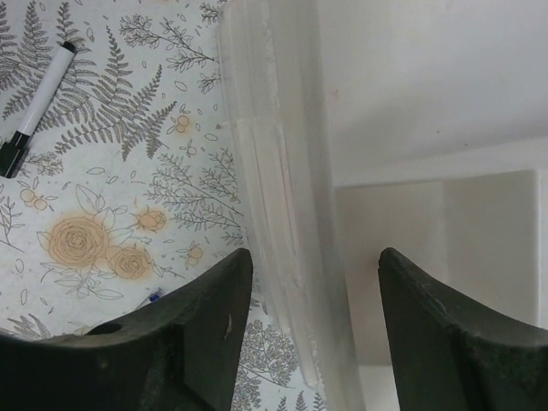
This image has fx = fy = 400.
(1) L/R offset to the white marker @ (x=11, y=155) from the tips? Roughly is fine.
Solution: Left by 21 cm.
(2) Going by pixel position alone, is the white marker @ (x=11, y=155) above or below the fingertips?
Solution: Above.
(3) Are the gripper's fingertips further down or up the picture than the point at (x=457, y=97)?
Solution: Down.
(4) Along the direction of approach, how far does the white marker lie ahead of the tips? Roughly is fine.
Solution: 12 cm.
